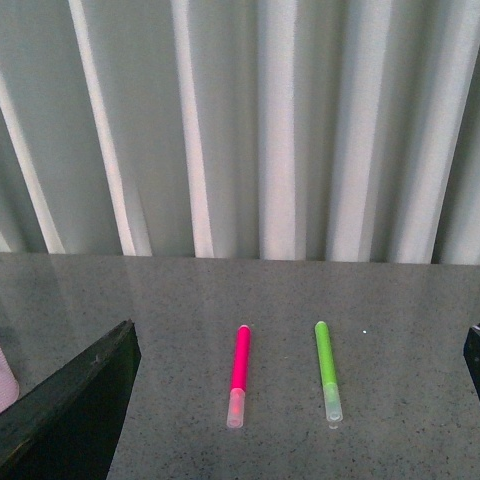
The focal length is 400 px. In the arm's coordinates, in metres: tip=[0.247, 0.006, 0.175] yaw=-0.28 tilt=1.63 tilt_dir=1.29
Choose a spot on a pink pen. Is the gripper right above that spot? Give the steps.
Pink pen: at (240, 362)
Where the gripper would land: below the picture
Error right in the picture ≈ -0.039 m
Error up in the picture ≈ 0.256 m
Picture right, in the arm's axes = (cos(yaw), sin(yaw)) = (cos(-0.28), sin(-0.28)) = (0.961, -0.276)
Picture up, in the arm's axes = (-sin(yaw), cos(yaw)) = (0.276, 0.961)
Move = error right × picture right + error up × picture up = -0.039 × (0.961, -0.276) + 0.256 × (0.276, 0.961) = (0.033, 0.257) m
New position = tip + move = (0.247, 0.006) + (0.033, 0.257) = (0.280, 0.263) m
Length of the move = √(0.033² + 0.257²) = 0.259 m
Lined up (within 0.02 m)? 0.259 ≥ 0.02, so no
